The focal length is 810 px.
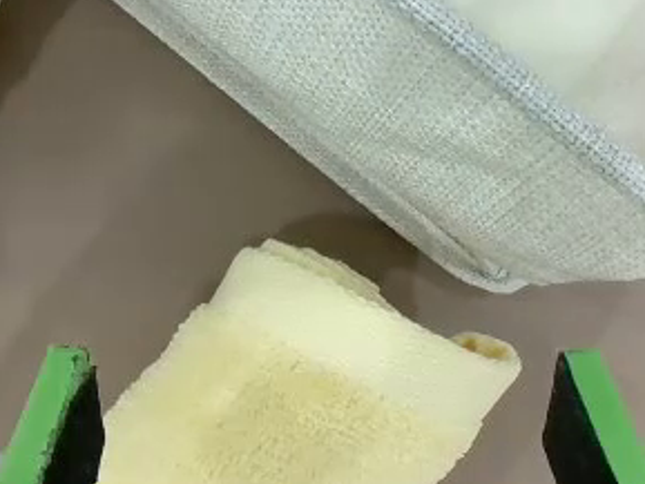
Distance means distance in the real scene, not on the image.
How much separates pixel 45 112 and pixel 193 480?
0.396ft

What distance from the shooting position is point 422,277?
257mm

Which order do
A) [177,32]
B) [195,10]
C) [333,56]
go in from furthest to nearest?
[177,32] > [195,10] > [333,56]

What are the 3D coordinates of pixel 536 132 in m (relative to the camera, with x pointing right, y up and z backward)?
(0.039, 0.019, -0.143)

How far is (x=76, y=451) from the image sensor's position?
115 millimetres

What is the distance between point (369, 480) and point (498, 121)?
9.4 centimetres

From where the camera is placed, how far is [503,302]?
0.860 ft

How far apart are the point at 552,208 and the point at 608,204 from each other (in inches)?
0.71

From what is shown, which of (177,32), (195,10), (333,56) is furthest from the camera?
(177,32)

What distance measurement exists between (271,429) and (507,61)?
10.3 cm

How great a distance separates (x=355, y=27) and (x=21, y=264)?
5.57 inches

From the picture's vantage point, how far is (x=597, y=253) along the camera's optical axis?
0.173 meters

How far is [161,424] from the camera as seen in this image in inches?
7.56

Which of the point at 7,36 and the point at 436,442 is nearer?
the point at 436,442

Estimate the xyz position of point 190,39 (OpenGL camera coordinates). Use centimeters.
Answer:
(-3.7, 5.6, -21.8)

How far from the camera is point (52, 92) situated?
0.238 metres

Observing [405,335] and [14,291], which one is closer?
[405,335]

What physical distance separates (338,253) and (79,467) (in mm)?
146

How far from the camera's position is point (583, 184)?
14.9 cm

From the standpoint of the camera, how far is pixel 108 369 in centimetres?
24.2

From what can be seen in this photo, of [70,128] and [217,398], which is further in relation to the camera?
[70,128]

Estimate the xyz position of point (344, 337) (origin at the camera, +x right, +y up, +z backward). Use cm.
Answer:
(0.5, -2.3, -19.2)

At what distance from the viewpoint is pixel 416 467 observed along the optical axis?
196 mm
